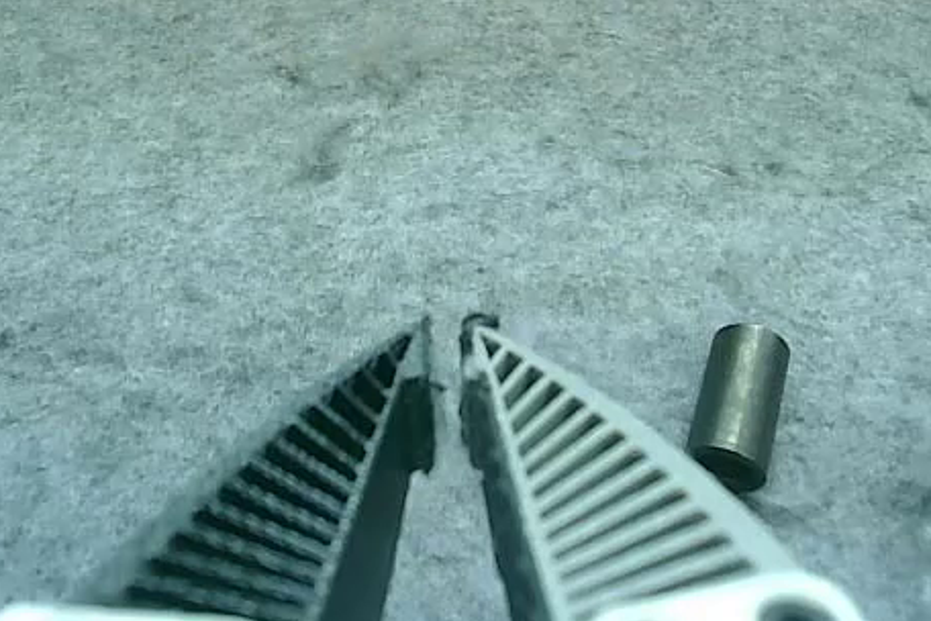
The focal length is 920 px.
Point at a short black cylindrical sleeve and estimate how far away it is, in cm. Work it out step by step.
Pixel: (742, 407)
Edges: (699, 400), (779, 415)
Apparent span = √((779 - 699)² + (415 - 400)²) = 81 px
Physical span ≈ 1.7 cm
Distance from the camera = focal length × physical span / apparent span = 920 × 1.7 / 81 = 19.3 cm
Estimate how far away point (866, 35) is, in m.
0.313
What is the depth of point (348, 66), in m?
0.302
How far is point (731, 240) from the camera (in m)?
0.250
